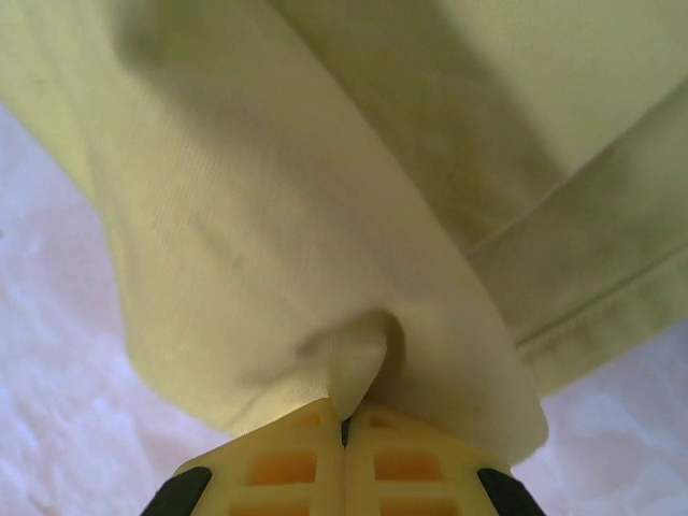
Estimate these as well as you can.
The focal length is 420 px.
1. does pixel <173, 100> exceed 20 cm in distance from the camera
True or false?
false
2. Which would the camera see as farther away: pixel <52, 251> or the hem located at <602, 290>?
Pixel <52, 251> lies farther out.
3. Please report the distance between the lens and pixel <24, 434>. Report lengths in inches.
Pixel <24, 434> sits about 7.1 in away.
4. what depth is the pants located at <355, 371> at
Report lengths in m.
Somewhere near 0.089 m.
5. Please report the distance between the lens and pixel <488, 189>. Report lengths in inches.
Approximately 4.2 in.
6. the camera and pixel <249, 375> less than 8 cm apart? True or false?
false
